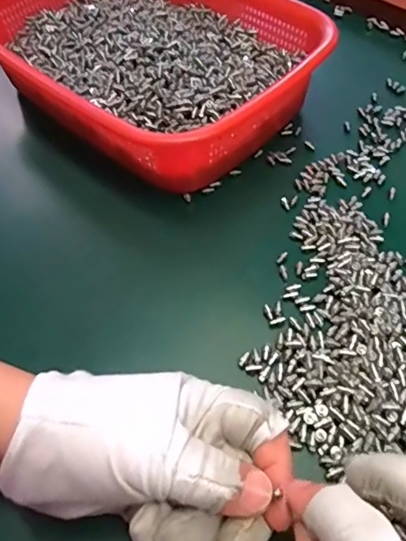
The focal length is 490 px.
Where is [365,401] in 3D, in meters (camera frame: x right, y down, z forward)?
(0.088, 0.070, 0.266)

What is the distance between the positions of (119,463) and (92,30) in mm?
375

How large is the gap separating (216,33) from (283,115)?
0.11 metres

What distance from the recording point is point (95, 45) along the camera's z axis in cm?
41.2

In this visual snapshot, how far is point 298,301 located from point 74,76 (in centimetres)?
25.5

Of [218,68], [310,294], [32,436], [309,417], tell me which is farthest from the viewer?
[218,68]

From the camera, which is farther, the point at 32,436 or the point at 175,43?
the point at 175,43

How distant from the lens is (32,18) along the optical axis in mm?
436

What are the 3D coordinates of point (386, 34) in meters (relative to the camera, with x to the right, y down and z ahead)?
(0.190, -0.245, 0.477)

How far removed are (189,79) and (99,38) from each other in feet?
0.36

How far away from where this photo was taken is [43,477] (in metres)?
0.21

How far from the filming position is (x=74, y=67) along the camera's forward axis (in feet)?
1.30

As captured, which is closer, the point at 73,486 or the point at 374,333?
the point at 73,486

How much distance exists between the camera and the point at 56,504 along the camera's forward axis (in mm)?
213

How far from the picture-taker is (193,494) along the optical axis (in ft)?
0.65

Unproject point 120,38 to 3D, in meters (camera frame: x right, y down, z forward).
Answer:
(-0.070, -0.199, 0.401)

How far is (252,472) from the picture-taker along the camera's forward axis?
207 mm

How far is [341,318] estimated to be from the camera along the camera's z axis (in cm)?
29.8

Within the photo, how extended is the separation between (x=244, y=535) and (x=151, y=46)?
34.7cm

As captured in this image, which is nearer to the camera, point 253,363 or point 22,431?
point 22,431

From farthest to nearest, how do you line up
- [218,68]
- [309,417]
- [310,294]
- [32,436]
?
[218,68] > [310,294] > [309,417] > [32,436]

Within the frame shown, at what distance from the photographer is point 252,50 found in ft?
1.34

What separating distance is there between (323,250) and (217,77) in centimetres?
16.3
